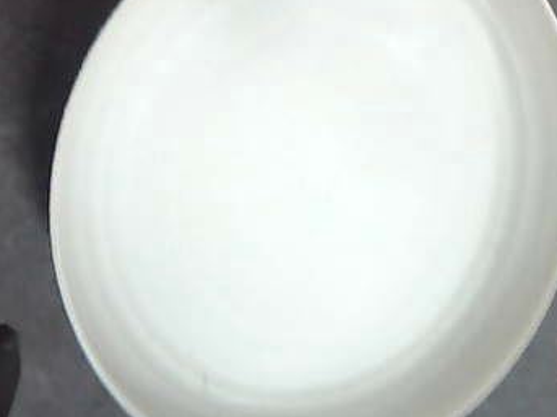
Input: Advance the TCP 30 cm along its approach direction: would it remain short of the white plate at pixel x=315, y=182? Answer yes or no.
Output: No
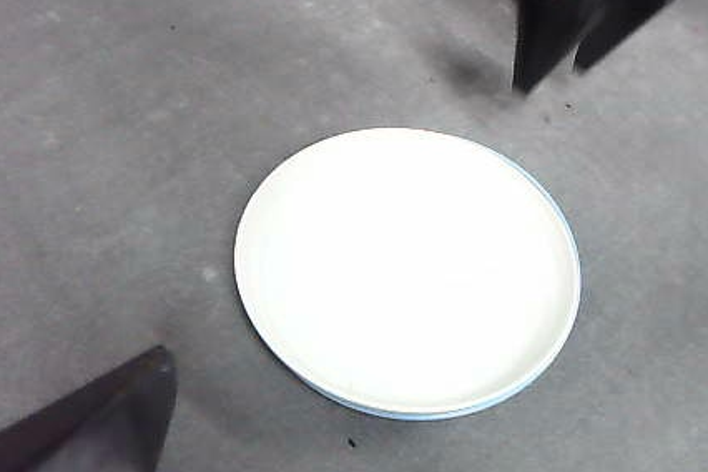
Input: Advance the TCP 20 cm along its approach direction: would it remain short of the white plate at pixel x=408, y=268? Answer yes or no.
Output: Yes
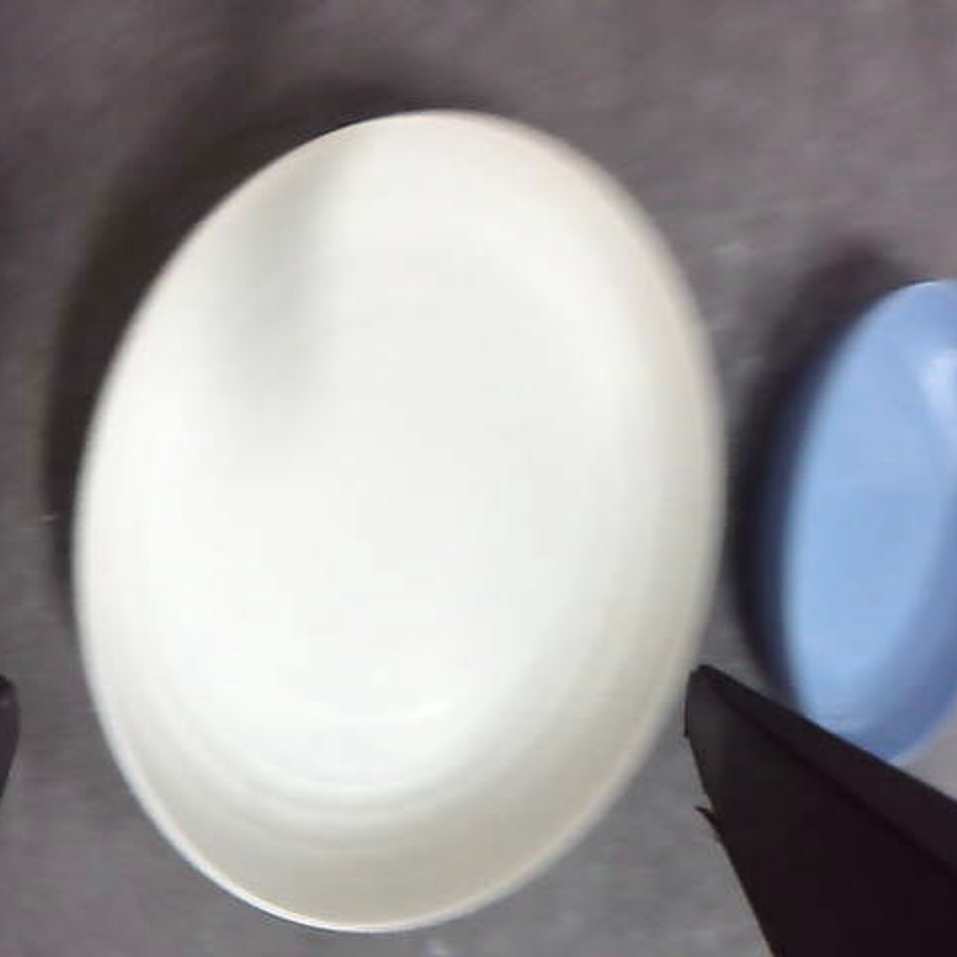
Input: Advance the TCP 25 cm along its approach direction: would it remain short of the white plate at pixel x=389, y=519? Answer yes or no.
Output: No
